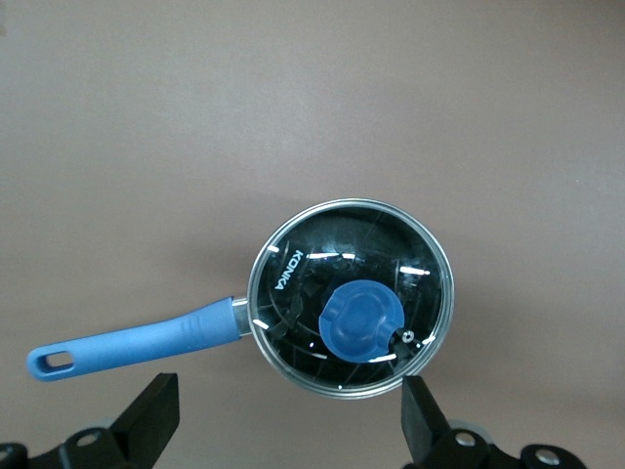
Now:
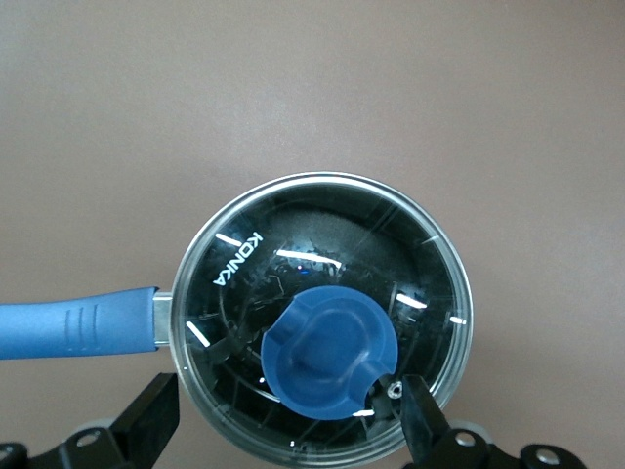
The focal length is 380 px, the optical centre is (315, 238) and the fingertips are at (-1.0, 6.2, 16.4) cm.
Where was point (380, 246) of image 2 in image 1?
[383, 235]
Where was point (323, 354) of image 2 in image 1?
[357, 323]
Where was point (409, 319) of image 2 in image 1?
[412, 284]
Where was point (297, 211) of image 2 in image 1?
[321, 228]
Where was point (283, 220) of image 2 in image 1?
[313, 235]
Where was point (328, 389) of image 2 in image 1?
[364, 343]
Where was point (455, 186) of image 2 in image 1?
[432, 178]
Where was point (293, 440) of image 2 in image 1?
[340, 384]
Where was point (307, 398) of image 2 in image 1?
[351, 350]
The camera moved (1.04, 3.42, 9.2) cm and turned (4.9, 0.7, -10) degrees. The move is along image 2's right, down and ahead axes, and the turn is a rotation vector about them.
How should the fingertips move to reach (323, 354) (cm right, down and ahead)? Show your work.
In image 1: (357, 323)
Lens distortion: small
With the camera's turn undone = (357, 323) rotated by (-4.9, -0.7, 10) degrees = (335, 363)
Shift in x = 335 − 323 = 12 px
Pixels from centre = 335 − 315 = 20 px
Depth = (focal length × move right − pixels from centre × move ahead) / shift = (380 × 1.04 − 20 × 9.2) / 12 = (395.2 − 184) / 12 = 211.2 / 12 = 17.6 cm
Right of the camera = (x − centre x) × depth / focal length = (323 − 315) × 17.6 / 380 = 0.4 cm
Down from the camera = (y − centre y) × depth / focal length = (354 − 238) × 17.6 / 380 = 5.4 cm
Offset = (right, down, depth) − fingertips = (0.4, 5.4, 17.6) − (-1.0, 6.2, 16.4) = (1.4, -0.8, 1.2) cm
Between the fingers? maybe
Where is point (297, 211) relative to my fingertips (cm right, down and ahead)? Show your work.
In image 1: (321, 228)
Lens distortion: small
With the camera's turn undone = (321, 228) rotated by (-4.9, -0.7, 10) degrees = (315, 261)
Shift in y = 261 − 211 = 50 px
Pixels from centre = 261 − 238 = 23 px
Depth = (focal length × move down − pixels from centre × move ahead) / shift = (380 × 3.42 − 23 × 9.2) / 50 = (1299.6 − 211.6) / 50 = 1088 / 50 = 21.8 cm
Right of the camera = (x − centre x) × depth / focal length = (297 − 315) × 21.8 / 380 = -1.0 cm
Down from the camera = (y − centre y) × depth / focal length = (211 − 238) × 21.8 / 380 = -1.5 cm
Offset = (right, down, depth) − fingertips = (-1.0, -1.5, 21.8) − (-1.0, 6.2, 16.4) = (0.0, -7.7, 5.4) cm
Between the fingers? no
